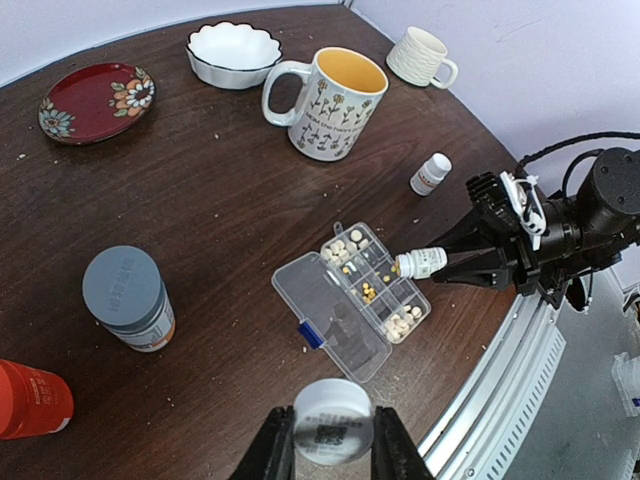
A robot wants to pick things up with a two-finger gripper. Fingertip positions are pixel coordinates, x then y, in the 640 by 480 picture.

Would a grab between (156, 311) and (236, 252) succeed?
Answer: No

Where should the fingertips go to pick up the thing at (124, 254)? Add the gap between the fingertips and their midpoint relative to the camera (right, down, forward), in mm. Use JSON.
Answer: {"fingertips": [[89, 330], [171, 269]], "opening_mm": 73, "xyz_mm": [-134, 34, 199]}

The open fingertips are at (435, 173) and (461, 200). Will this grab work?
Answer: No

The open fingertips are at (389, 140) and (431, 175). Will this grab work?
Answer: No

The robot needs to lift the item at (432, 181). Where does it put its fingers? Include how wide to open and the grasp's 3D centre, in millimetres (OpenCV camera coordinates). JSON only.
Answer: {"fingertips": [[415, 162], [443, 188]], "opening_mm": 52, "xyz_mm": [135, -100, 434]}

